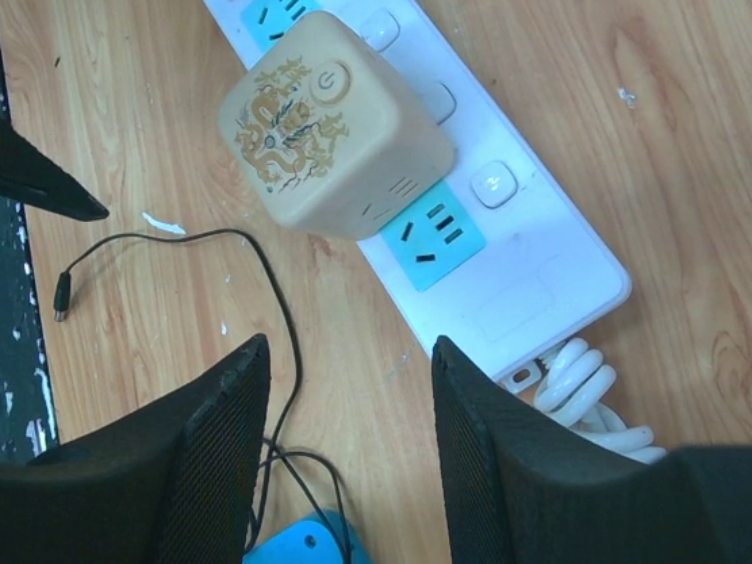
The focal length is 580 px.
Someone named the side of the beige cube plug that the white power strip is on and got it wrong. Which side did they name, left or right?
left
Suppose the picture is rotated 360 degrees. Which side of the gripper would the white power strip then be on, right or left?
right
